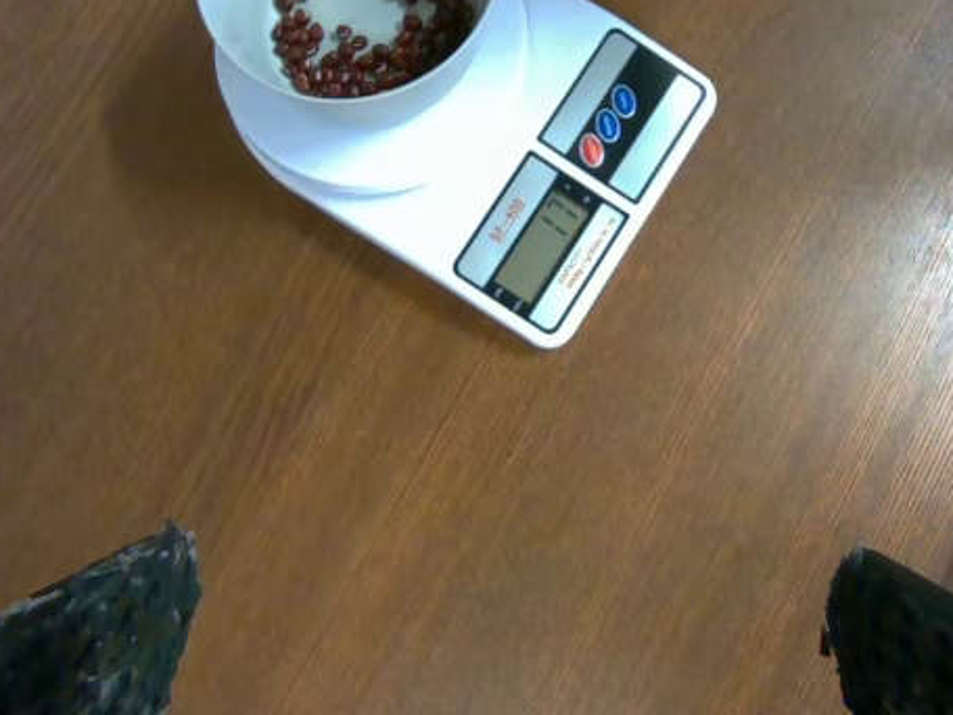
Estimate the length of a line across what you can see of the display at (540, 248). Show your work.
Actual span ≈ 5.2 cm
Opposite edges: (512, 293), (572, 200)
Span in the image = √((572 − 512)² + (293 − 200)²) = 111 px
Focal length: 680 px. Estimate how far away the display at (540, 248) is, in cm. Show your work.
Depth = focal length × actual span ÷ span in the image = 680 × 5.2 ÷ 111 = 31.9 cm
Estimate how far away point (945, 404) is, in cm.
31.8
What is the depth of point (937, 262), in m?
0.327
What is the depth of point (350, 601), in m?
0.310
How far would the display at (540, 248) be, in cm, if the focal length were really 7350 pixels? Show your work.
Depth = focal length × actual span ÷ span in the image = 7350 × 5.2 ÷ 111 = 344.3 cm
